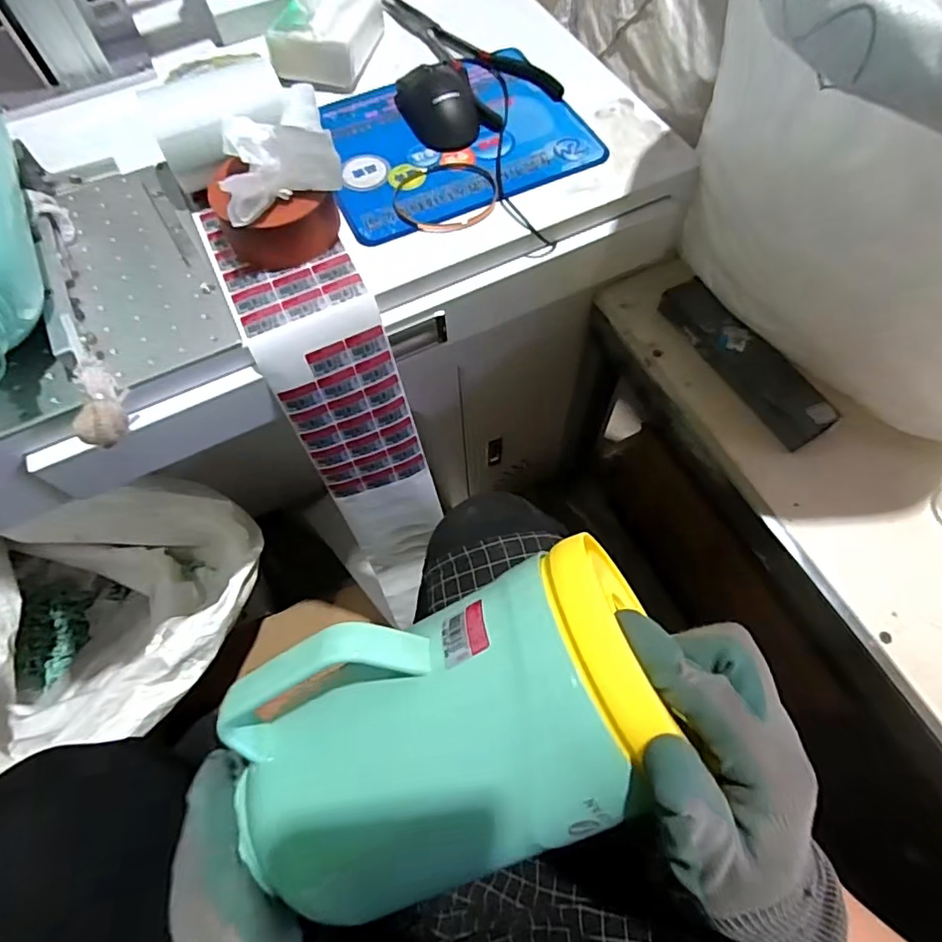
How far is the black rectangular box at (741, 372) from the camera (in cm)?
55.9
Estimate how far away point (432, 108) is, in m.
0.546
